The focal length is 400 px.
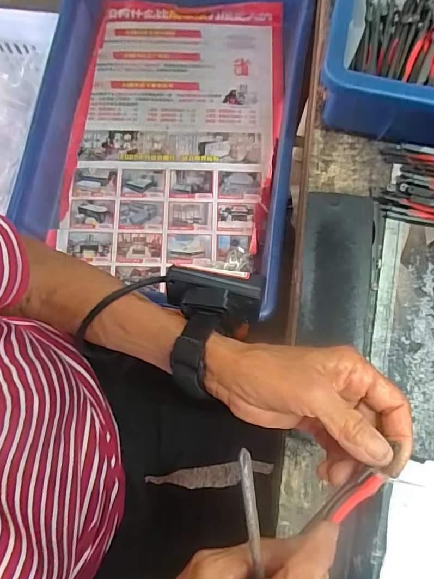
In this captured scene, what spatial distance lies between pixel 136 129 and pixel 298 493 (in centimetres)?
44.0

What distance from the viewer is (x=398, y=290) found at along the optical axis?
356 mm

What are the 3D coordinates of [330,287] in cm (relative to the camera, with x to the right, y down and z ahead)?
(9.7, -0.1, 34.5)

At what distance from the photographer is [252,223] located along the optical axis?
0.482m

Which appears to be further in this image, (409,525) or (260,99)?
(260,99)

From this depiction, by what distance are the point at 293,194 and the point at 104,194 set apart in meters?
0.542

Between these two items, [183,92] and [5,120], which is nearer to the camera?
[183,92]

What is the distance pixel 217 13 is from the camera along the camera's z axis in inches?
21.01

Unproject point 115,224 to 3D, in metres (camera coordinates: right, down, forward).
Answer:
(-0.119, -0.076, 0.484)

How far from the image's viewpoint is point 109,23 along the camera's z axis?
53.7 cm

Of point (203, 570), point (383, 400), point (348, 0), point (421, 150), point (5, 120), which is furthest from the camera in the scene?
point (5, 120)

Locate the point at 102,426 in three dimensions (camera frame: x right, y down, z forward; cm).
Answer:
(-10.6, 12.8, 37.1)

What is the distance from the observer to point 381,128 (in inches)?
14.58

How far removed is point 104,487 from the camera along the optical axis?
1.172ft

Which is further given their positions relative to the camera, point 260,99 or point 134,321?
point 260,99

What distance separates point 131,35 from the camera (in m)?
0.534

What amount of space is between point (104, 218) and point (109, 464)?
27.4 cm

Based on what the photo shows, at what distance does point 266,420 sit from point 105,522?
21.2 cm

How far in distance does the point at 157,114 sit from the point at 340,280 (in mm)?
320

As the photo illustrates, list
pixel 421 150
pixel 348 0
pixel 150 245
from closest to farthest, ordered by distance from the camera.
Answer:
pixel 348 0, pixel 421 150, pixel 150 245

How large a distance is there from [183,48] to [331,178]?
11.47 inches

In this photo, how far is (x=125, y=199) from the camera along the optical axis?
492mm

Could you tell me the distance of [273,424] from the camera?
261mm
